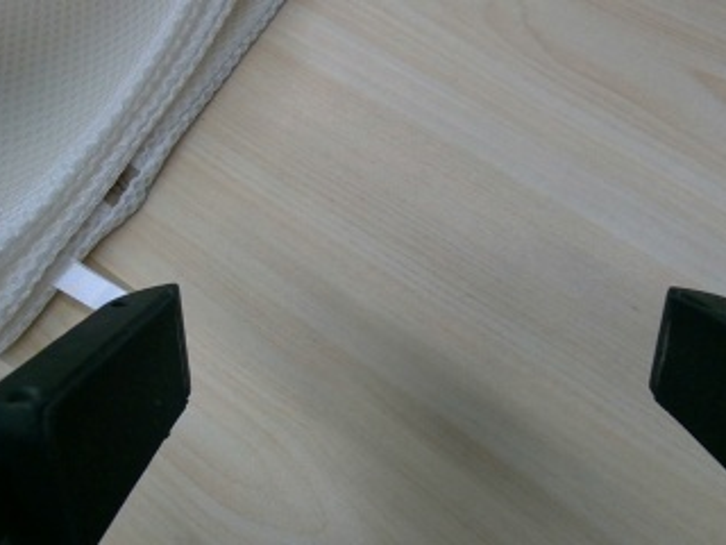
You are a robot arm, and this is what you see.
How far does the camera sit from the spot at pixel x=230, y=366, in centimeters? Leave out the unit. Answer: 16.3
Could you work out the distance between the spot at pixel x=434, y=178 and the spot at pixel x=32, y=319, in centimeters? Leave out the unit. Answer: 15.1
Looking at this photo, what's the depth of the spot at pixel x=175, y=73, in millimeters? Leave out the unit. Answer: 194
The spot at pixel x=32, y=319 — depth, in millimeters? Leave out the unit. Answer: 177
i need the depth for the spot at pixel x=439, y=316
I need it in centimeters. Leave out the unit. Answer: 16.1
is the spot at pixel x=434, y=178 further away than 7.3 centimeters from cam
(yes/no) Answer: Yes.
